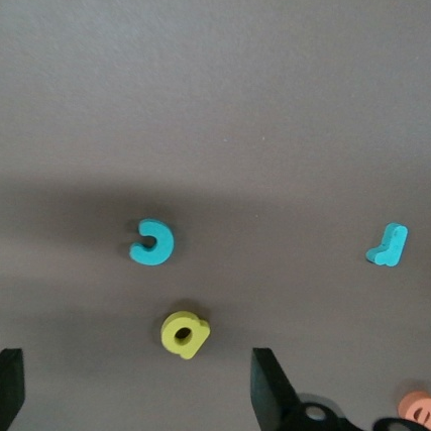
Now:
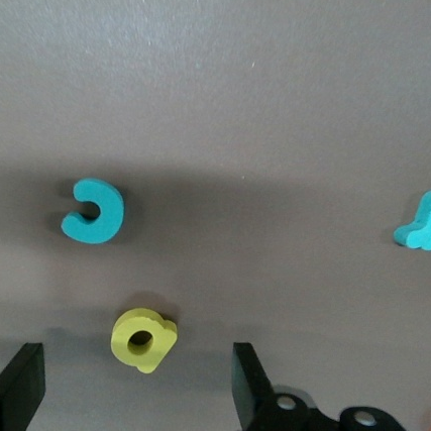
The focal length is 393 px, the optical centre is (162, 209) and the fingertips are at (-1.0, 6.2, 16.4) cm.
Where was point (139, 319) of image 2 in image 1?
[182, 319]
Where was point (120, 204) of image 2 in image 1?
[171, 238]
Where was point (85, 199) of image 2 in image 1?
[147, 234]
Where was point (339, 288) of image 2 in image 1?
[327, 294]
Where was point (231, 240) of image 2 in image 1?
[249, 259]
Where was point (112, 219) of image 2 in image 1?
[165, 248]
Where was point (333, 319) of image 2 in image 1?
[323, 318]
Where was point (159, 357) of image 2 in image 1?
[196, 347]
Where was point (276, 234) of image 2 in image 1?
[281, 254]
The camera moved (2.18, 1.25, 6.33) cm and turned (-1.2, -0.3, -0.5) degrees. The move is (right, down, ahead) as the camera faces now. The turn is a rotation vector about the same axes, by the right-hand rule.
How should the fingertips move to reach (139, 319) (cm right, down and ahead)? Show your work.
Match in image 1: (182, 319)
Lens distortion: small
Without the rotation = (182, 319) rotated by (1.2, 0.3, 0.5) degrees = (183, 310)
Parallax in x = 183 − 139 = 44 px
Pixels from centre = 183 − 162 = 21 px
Depth = (focal length × move right − pixels from centre × move ahead) ÷ parallax = (393 × 2.18 − 21 × 6.33) ÷ 44 = (856.74 − 132.93) ÷ 44 = 723.81 ÷ 44 = 16.5 cm
Right of the camera = (x − centre x) × depth ÷ focal length = (139 − 162) × 16.5 ÷ 393 = -1.0 cm
Down from the camera = (y − centre y) × depth ÷ focal length = (319 − 209) × 16.5 ÷ 393 = 4.6 cm
From the fingertips = (right, down, depth) − fingertips = (-1.0, 4.6, 16.5) − (-1.0, 6.2, 16.4) = (0.0, -1.6, 0.1) cm
Between the fingers? maybe
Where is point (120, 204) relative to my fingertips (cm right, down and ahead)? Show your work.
Match in image 1: (171, 238)
Lens distortion: small
Without the rotation = (171, 238) rotated by (1.2, 0.3, 0.5) degrees = (173, 230)
Parallax in x = 173 − 120 = 53 px
Pixels from centre = 173 − 162 = 11 px
Depth = (focal length × move right − pixels from centre × move ahead) ÷ parallax = (393 × 2.18 − 11 × 6.33) ÷ 53 = (856.74 − 69.63) ÷ 53 = 787.11 ÷ 53 = 14.9 cm
Right of the camera = (x − centre x) × depth ÷ focal length = (120 − 162) × 14.9 ÷ 393 = -1.6 cm
Down from the camera = (y − centre y) × depth ÷ focal length = (204 − 209) × 14.9 ÷ 393 = -0.2 cm
From the fingertips = (right, down, depth) − fingertips = (-1.6, -0.2, 14.9) − (-1.0, 6.2, 16.4) = (-0.6, -6.4, -1.5) cm
Between the fingers? no
